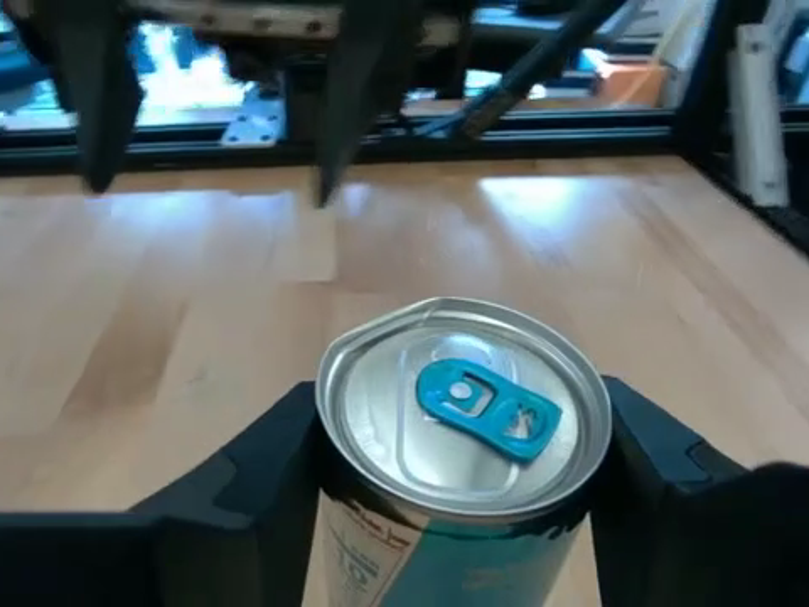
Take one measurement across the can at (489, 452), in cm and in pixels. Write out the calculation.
True span ≈ 4.0 cm
Endpoints: (327, 452), (604, 452)
Apparent span = 604 - 327 = 277 px
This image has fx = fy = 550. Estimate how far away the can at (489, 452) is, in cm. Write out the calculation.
Depth = focal length × true span / apparent span = 550 × 4.0 / 277 = 7.9 cm
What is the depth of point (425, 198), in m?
0.457
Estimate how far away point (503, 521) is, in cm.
7.7
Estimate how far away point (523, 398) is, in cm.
9.0
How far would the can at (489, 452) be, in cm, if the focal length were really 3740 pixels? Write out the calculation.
Depth = focal length × true span / apparent span = 3740 × 4.0 / 277 = 54.0 cm
